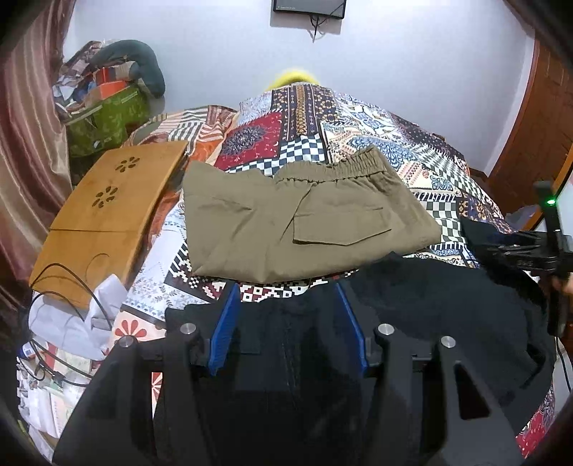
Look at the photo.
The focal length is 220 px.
Is the black pants at pixel x=447, y=305 more distant from the camera than 0.35 metres? Return a boolean. -> False
What distance separates the wooden lap tray at pixel x=110, y=214 from the camera? -> 0.348 metres.
Order the bed at pixel x=376, y=118 and the point at x=398, y=193 by distance to the camera: which is closest? -> The point at x=398, y=193.
how far away is the bed at pixel x=376, y=118 from the black pants at pixel x=447, y=305 -> 0.576 metres.
